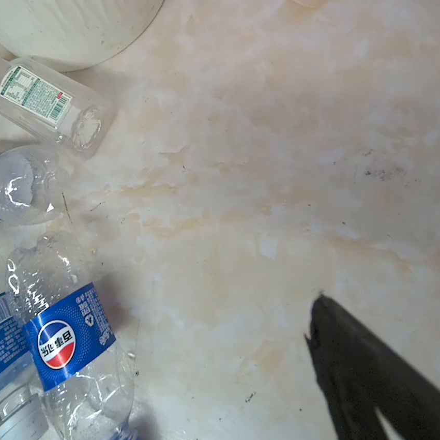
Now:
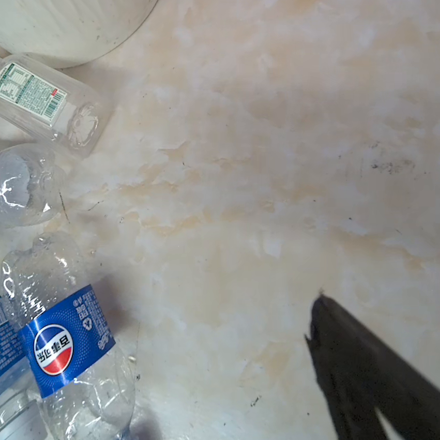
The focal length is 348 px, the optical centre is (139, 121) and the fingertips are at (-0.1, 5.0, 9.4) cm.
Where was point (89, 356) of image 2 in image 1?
[91, 351]
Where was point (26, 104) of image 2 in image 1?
[32, 106]
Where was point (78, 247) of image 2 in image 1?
[80, 246]
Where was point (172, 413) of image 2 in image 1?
[170, 408]
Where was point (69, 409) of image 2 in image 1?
[70, 402]
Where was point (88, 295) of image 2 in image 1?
[90, 293]
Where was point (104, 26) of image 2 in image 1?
[109, 31]
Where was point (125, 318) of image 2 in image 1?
[125, 316]
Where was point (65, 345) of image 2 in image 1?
[68, 340]
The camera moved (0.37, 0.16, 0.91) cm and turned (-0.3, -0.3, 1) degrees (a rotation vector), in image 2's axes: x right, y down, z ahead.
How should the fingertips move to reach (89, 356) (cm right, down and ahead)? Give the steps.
Same point in image 1: (91, 351)
Lens distortion: small
With the camera's turn undone = (91, 351) rotated by (0.3, 0.3, -1) degrees = (97, 349)
Disparity in x = 97 - 89 = 8 px, too small to triangulate
Estimated depth ≈ 22.1 cm
Right of the camera ≈ -3.2 cm
Down from the camera ≈ 14.0 cm
From the fingertips = (right, down, depth) - fingertips = (-3.2, 14.0, 22.1) - (-0.1, 5.0, 9.4) = (-3.1, 9.0, 12.7) cm
Would the fingertips close on that exact spot? no
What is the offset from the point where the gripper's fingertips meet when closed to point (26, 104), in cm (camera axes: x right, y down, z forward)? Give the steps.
Same point in image 1: (32, 106)
Lens distortion: small
With the camera's turn undone = (32, 106) rotated by (0.3, 0.3, -1) degrees = (34, 106)
Disparity in x = 34 - 26 = 8 px, too small to triangulate
Estimated depth ≈ 29.0 cm
Right of the camera = (x - centre x) · depth / focal length = (26 - 139) · 29.0 / 348 = -9.4 cm
Down from the camera = (y - centre y) · depth / focal length = (104 - 121) · 29.0 / 348 = -1.4 cm
From the fingertips = (right, down, depth) - fingertips = (-9.4, -1.4, 29.0) - (-0.1, 5.0, 9.4) = (-9.3, -6.4, 19.6) cm
Would the fingertips close on that exact spot? no
